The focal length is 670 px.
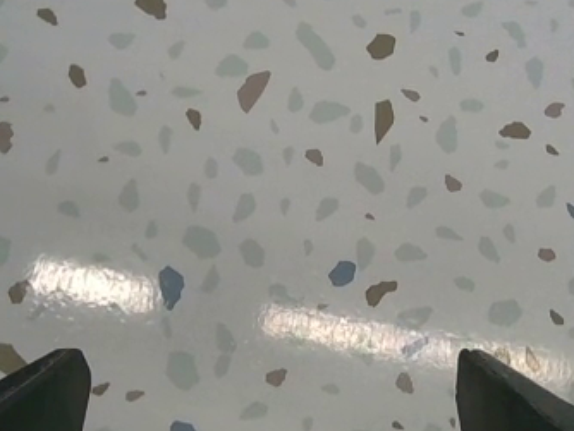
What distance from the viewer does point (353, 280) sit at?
0.35 m

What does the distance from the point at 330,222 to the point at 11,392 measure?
256mm

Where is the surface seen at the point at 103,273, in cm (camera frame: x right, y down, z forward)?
(-9.1, 2.9, 33.6)

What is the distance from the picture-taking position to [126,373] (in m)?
0.33

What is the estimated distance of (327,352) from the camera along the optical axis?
33.9cm

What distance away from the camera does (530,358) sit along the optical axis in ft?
1.15

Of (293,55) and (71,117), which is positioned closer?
(71,117)

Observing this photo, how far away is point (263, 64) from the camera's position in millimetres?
376

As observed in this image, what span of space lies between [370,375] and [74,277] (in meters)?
0.16

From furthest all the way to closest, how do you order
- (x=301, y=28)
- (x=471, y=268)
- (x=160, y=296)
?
(x=301, y=28)
(x=471, y=268)
(x=160, y=296)

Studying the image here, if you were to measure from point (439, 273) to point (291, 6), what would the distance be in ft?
0.57

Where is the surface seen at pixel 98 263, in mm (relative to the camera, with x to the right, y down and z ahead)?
(-94, 24, 337)

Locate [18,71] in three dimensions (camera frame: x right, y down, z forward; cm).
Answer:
(-14.1, -7.5, 35.8)

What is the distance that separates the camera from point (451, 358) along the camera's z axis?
346mm

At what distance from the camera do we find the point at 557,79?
15.63 inches

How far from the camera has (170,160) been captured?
35.6 centimetres

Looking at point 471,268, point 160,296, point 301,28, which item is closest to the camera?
point 160,296

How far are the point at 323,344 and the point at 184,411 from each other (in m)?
0.08

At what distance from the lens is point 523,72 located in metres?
0.40

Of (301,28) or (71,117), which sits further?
(301,28)

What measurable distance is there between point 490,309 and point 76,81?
252 mm

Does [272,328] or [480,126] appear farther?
[480,126]

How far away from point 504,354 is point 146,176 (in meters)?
0.21
